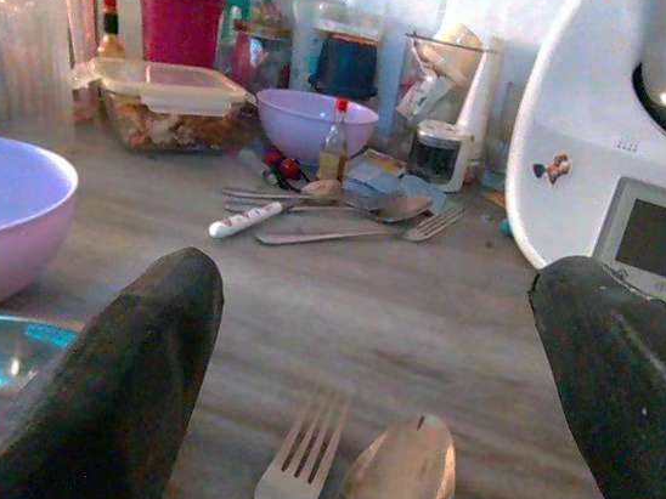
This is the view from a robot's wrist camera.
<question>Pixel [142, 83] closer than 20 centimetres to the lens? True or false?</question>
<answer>false</answer>
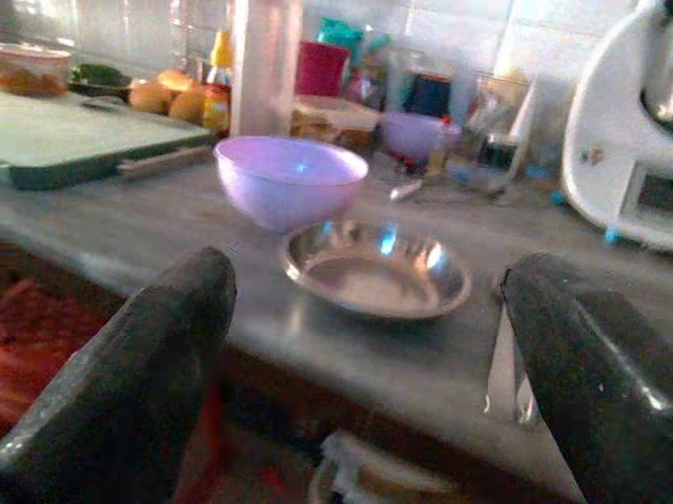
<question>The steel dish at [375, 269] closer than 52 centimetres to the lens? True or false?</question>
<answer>true</answer>
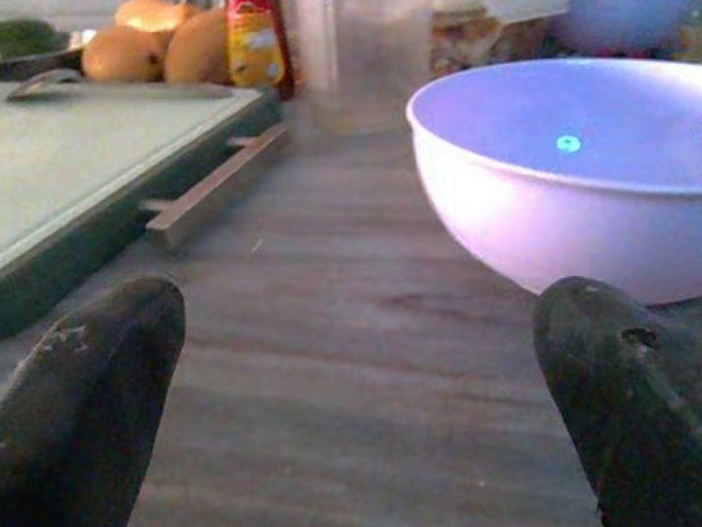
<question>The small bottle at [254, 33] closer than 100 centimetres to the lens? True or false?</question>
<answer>true</answer>
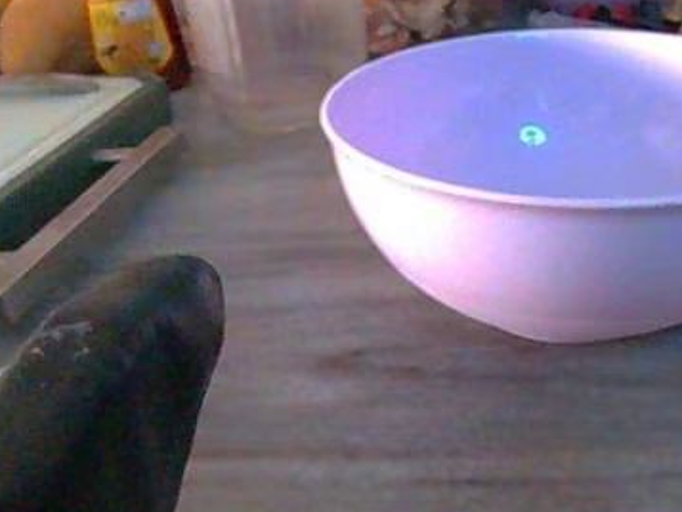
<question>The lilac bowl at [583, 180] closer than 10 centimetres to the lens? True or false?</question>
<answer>false</answer>
